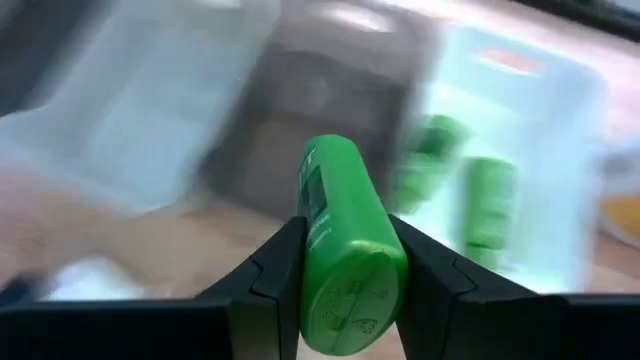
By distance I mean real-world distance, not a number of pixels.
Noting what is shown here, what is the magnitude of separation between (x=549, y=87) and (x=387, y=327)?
352 mm

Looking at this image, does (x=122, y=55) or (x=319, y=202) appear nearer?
(x=319, y=202)

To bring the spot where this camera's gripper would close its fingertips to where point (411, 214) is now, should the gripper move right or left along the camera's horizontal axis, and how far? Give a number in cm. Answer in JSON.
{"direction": "right", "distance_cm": 7.5}

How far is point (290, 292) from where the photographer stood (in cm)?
7.2

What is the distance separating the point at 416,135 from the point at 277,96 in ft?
0.46

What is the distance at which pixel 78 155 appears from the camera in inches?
11.50

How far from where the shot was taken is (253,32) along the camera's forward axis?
0.30m

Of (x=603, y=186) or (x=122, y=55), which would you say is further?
(x=122, y=55)

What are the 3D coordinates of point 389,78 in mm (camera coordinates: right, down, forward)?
(68, -96, 310)

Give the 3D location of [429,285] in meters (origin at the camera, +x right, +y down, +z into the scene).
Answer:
(0.023, 0.022, 0.068)

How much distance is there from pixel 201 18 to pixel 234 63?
1.94 inches

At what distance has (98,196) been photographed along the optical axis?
28.6cm

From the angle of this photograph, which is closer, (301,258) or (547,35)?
(301,258)

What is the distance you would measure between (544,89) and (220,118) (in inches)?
12.74

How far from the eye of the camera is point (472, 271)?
6.8 centimetres

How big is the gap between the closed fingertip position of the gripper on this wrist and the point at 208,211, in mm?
215

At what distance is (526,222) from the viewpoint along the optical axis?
0.953ft

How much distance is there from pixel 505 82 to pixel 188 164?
318mm

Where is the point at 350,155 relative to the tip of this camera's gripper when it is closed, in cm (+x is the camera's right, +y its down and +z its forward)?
(0.1, -2.7, 1.0)

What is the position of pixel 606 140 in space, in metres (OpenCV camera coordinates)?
(0.269, -0.036, 0.302)

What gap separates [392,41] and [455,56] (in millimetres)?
66

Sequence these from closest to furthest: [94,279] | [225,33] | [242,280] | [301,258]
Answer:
[242,280], [301,258], [94,279], [225,33]

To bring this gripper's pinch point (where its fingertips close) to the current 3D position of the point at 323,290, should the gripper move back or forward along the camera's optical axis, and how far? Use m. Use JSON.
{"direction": "back", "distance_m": 0.033}

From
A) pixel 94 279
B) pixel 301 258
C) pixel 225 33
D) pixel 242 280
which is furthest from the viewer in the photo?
pixel 225 33

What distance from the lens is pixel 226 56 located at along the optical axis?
323 mm

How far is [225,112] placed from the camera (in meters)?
0.31

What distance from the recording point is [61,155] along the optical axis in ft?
0.95
